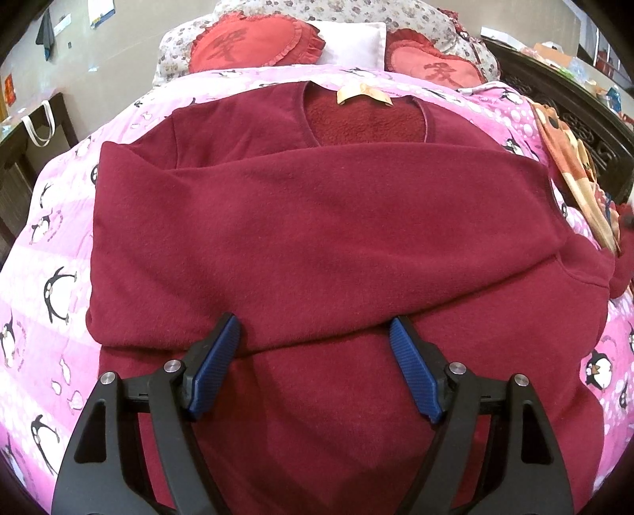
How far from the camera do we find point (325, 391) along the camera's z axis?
3.66 inches

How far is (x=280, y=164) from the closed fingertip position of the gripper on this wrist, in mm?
94

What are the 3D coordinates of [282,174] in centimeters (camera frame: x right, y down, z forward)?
(-1.8, -4.9, 13.5)

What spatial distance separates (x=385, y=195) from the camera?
0.128 m

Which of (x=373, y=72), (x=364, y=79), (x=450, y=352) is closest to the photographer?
(x=450, y=352)

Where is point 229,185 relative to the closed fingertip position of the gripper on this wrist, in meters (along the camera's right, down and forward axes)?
(-0.052, -0.080, 0.009)

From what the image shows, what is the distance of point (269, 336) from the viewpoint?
0.107 meters

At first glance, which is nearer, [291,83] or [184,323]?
[184,323]

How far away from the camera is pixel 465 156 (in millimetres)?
136

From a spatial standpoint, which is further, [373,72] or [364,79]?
[373,72]

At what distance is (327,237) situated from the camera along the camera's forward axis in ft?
0.399

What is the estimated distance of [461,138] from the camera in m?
0.156

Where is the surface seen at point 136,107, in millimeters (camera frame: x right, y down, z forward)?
(-238, -204, 213)

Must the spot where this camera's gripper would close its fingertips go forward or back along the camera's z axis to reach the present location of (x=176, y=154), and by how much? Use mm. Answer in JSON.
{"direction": "forward", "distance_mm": 31}

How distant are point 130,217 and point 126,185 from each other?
27 millimetres

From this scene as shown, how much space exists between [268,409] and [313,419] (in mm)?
20

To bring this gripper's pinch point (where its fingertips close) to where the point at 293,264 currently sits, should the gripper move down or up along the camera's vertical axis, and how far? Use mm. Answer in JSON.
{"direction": "up", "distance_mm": 32}

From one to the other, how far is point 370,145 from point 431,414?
0.467 feet

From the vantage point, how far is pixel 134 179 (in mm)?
126

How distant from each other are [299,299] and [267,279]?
0.73 inches

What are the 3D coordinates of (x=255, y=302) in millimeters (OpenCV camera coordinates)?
(-28, 20, 113)

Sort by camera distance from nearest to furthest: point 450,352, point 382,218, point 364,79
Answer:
point 450,352 < point 382,218 < point 364,79

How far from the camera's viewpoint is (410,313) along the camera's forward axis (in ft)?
0.363

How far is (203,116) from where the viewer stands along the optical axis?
16.2cm

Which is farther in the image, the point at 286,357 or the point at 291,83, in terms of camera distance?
the point at 291,83

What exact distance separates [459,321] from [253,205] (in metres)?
0.128

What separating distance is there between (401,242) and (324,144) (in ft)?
0.309
